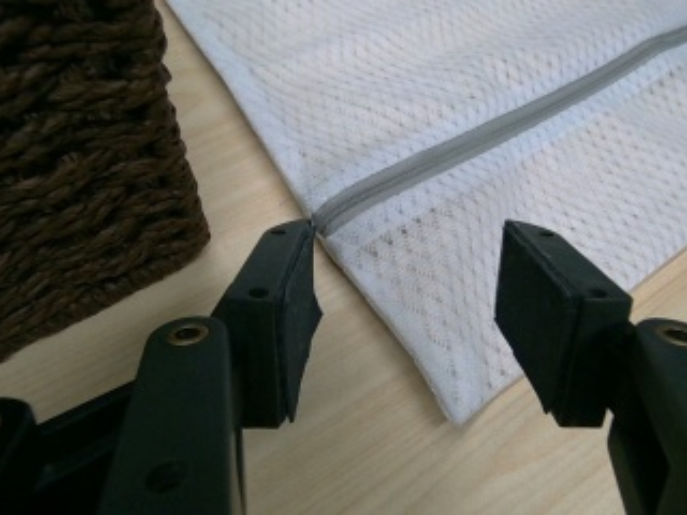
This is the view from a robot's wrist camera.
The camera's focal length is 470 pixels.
Camera-to-basket wall near (41, 162) range (centimeters)?
Answer: 9.4 cm
Camera-to-point at (61, 71) range (centimeters)?
Answer: 8.3 cm
Camera-to-point at (346, 314) range (centimeters)?
Answer: 15.4 cm
Camera-to-point at (630, 352) range (centimeters)?
Answer: 7.0 cm
